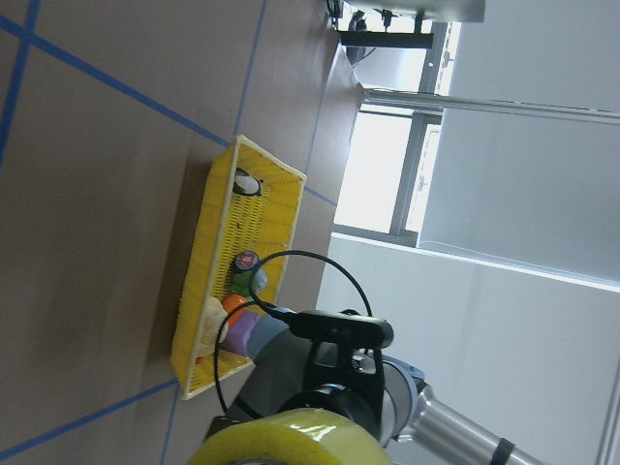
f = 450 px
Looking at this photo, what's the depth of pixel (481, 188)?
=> 238.0 cm
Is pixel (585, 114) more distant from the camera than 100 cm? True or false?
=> true
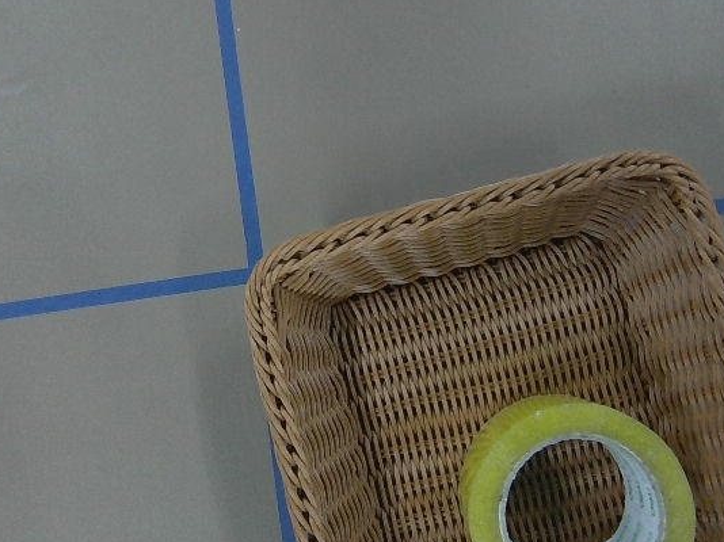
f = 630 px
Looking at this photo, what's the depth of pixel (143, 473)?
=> 38.5 cm
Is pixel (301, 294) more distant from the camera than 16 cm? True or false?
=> true
